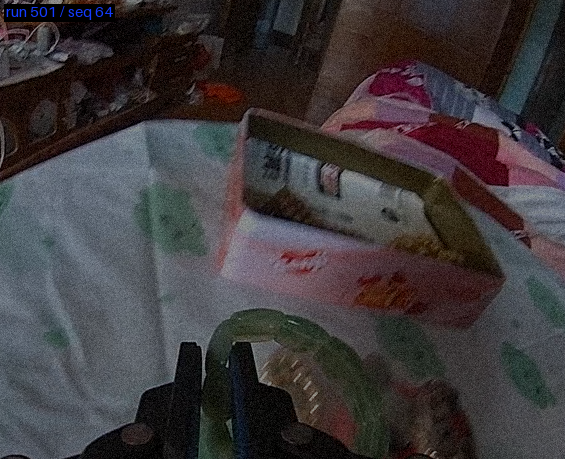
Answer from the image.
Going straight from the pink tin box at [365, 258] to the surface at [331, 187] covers 5 inches.
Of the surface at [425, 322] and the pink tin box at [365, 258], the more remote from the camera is the surface at [425, 322].
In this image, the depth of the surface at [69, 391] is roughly 5 inches.
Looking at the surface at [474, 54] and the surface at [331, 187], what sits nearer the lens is the surface at [331, 187].
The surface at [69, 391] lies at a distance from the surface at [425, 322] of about 9 inches.
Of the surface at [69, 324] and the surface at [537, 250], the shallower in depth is the surface at [69, 324].
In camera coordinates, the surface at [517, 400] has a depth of 9 inches.
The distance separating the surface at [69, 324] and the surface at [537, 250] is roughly 26 inches.
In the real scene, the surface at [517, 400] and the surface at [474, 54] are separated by 119 inches, point to point.
